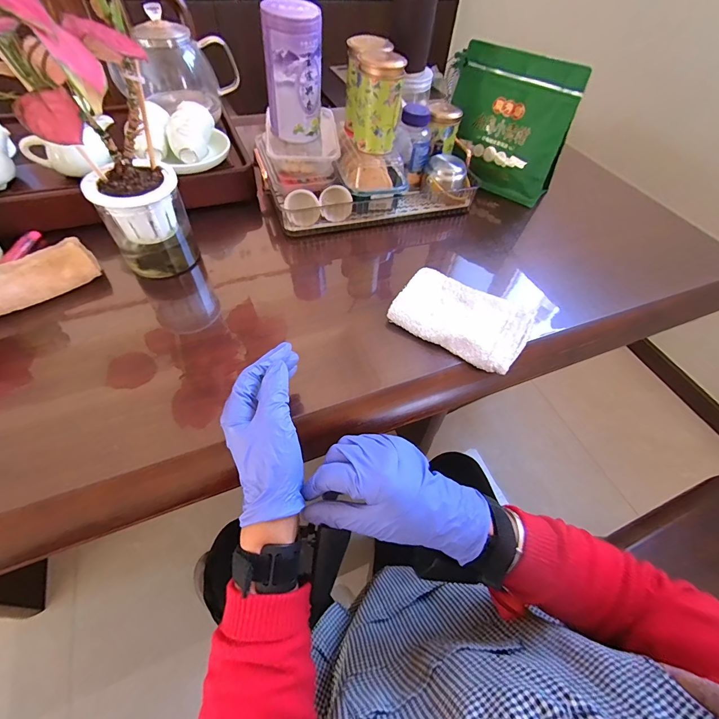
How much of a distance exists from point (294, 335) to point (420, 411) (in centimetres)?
72.5

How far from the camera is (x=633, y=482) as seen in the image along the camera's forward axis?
3.845 ft

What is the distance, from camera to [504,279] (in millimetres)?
1642

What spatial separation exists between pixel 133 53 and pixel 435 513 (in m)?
0.526

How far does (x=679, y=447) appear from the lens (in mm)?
1262

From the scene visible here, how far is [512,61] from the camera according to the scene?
610 millimetres

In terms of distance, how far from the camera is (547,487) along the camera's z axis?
1.147 metres

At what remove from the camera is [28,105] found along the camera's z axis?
0.321 meters

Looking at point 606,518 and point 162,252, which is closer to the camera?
point 162,252

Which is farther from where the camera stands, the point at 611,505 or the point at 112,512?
the point at 611,505

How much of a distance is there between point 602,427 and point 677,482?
25.7cm

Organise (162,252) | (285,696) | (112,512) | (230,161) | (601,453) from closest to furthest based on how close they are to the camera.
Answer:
(285,696)
(112,512)
(162,252)
(230,161)
(601,453)

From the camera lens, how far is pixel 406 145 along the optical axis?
626mm

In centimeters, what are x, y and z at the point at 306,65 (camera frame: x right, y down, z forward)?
(-7.2, -40.5, 49.7)

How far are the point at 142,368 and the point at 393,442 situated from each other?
566mm

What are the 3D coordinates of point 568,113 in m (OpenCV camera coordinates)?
(0.342, -0.402, 0.591)

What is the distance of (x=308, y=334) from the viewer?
3.627ft

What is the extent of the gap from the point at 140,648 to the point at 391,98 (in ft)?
4.188

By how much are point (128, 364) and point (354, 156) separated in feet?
1.786

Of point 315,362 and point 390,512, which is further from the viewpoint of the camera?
point 315,362

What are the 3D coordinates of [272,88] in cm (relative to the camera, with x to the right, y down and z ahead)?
(-12.9, -40.1, 53.5)

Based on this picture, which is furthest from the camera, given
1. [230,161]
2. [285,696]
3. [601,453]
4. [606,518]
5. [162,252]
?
[601,453]

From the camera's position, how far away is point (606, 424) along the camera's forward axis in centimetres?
130.3
